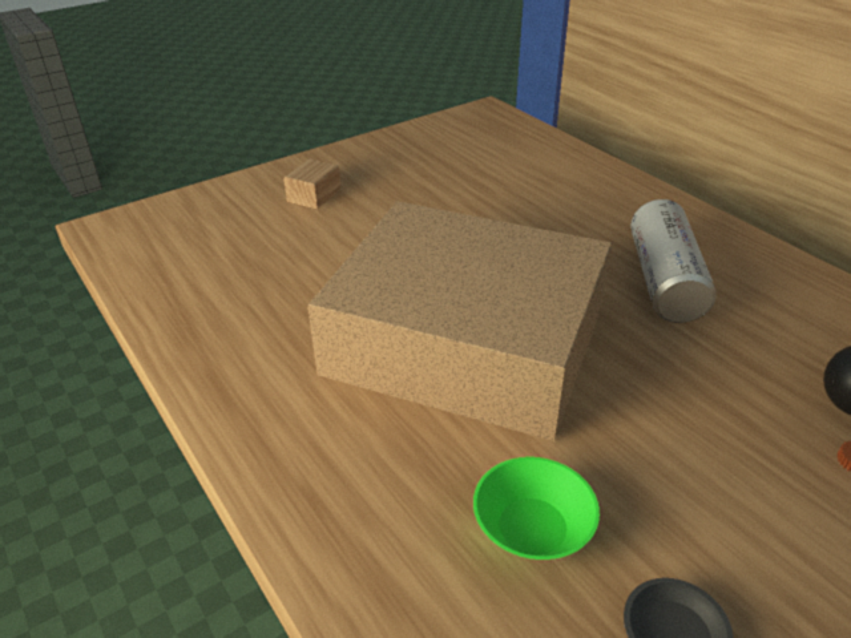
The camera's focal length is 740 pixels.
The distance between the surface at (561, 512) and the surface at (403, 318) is 17.6 centimetres.
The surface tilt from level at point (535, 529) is 0°.
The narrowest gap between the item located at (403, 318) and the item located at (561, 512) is 3.9 centimetres.
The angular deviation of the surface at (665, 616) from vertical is 90°.
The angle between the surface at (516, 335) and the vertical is 90°.
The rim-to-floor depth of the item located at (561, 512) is 2.2 centimetres.
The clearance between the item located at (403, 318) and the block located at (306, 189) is 14.4 centimetres.
